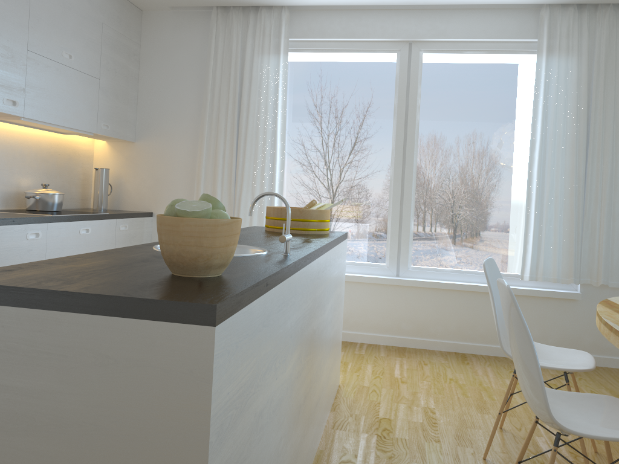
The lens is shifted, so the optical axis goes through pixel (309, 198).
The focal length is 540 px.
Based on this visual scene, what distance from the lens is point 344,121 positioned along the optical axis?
446 centimetres

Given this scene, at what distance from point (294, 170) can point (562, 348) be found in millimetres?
2535

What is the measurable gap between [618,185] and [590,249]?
511mm

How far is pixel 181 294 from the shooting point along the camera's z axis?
41.0 inches

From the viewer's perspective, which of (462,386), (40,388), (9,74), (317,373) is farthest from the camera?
(462,386)

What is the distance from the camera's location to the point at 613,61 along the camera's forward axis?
398 centimetres

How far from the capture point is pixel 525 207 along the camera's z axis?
4217 mm

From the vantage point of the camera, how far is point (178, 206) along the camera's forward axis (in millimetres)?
1236

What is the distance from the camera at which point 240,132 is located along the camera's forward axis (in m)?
4.41

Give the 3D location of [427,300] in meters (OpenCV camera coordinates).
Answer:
(0.94, 0.81, 4.25)

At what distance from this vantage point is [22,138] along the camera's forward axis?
3.85 meters

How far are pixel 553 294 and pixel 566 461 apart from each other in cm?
178

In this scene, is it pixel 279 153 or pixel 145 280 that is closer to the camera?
pixel 145 280

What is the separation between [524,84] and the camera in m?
4.22

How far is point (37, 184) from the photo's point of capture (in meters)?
4.03

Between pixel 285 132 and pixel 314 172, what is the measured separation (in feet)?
1.35

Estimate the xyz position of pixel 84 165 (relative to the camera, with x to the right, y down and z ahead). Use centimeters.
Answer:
(-194, -29, 462)

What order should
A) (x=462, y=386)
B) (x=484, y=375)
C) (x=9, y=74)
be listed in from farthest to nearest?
(x=484, y=375) > (x=462, y=386) > (x=9, y=74)

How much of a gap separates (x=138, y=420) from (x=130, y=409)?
0.08 feet

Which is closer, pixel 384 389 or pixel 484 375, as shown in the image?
pixel 384 389

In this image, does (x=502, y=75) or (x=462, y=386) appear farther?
(x=502, y=75)

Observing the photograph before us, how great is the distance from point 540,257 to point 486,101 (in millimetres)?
1286

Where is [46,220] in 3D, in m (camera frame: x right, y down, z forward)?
(-1.60, 0.13, 3.25)
